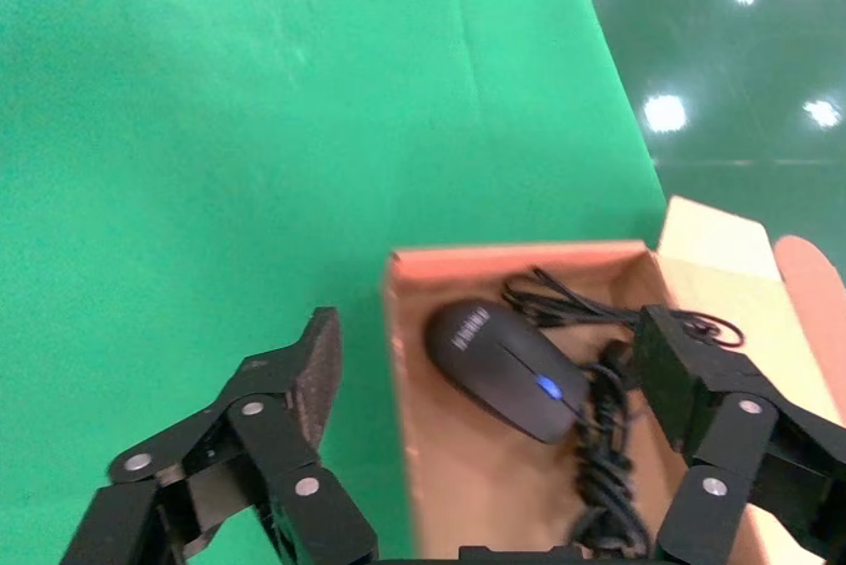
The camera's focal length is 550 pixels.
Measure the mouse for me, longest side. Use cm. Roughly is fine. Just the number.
11
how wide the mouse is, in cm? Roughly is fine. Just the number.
6
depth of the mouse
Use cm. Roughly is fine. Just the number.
32
